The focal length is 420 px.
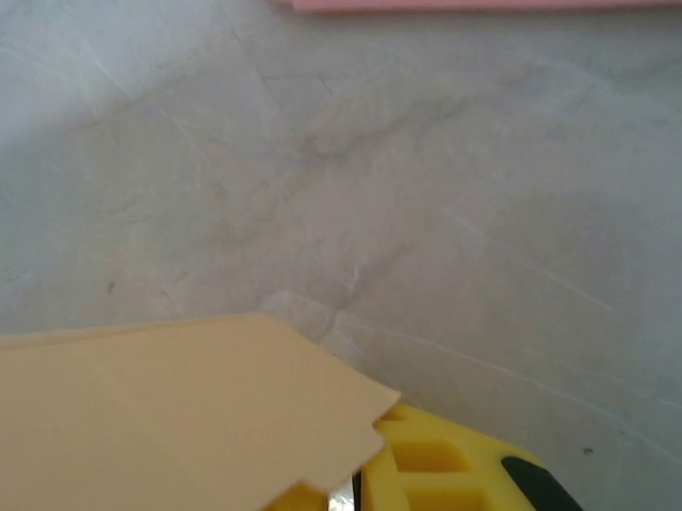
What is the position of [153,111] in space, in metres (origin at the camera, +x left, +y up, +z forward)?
(0.055, 0.044, 0.125)

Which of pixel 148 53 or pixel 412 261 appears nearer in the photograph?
pixel 412 261

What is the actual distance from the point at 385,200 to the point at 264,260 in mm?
36

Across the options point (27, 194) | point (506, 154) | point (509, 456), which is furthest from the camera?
point (27, 194)

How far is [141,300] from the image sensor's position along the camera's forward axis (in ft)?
0.423

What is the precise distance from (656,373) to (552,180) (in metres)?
0.039

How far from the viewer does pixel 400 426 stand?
7.2 cm

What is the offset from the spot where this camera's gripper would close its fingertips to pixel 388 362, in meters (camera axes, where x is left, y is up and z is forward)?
(-0.010, 0.011, 0.002)

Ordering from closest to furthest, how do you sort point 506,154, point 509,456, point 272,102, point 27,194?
point 509,456, point 506,154, point 272,102, point 27,194

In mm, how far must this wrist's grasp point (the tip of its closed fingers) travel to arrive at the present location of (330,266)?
34

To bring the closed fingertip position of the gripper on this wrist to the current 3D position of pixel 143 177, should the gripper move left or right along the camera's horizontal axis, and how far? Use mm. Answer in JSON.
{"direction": "left", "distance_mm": 61}

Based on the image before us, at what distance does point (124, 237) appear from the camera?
0.432 feet

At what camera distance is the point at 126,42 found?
0.427 ft

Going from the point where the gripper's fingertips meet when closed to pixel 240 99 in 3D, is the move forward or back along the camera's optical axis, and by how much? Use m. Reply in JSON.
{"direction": "forward", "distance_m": 0.019}

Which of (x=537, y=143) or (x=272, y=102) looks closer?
(x=537, y=143)

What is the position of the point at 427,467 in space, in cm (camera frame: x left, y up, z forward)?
(-1.6, -3.6, 7.2)

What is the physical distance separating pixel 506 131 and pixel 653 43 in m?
0.027

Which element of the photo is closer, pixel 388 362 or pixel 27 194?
pixel 388 362

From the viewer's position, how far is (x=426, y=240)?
0.296ft

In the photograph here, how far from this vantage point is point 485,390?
8.5cm

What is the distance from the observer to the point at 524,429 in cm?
8.2

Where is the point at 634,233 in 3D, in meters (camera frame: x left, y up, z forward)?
(-0.053, 0.004, 0.074)

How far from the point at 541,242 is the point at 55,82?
16.4 centimetres

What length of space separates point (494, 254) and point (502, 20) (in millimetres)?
47

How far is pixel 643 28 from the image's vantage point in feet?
0.240

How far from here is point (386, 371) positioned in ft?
0.311

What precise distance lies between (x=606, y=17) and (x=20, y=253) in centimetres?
19.2
